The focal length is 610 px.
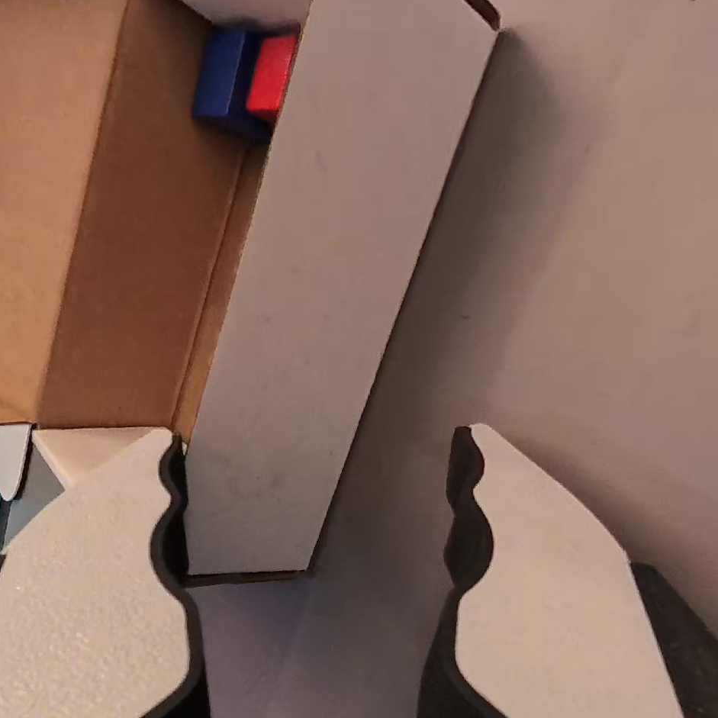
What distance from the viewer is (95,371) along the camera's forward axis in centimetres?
22.3

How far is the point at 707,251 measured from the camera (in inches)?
4.69

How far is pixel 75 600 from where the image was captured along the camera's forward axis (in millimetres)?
75

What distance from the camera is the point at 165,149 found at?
8.77 inches

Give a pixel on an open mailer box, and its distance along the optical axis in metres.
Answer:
(349, 217), 0.150 metres

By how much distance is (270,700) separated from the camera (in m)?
0.18

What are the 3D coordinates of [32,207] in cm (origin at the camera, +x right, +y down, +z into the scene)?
(-11.4, -4.8, 21.9)

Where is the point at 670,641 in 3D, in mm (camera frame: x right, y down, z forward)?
(39, 37, 75)

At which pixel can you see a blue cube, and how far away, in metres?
[222, 74], 0.215 metres

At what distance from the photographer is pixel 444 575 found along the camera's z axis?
142mm

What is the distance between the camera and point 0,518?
1.381ft

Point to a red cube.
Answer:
(273, 74)

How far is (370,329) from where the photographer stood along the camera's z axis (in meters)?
0.16
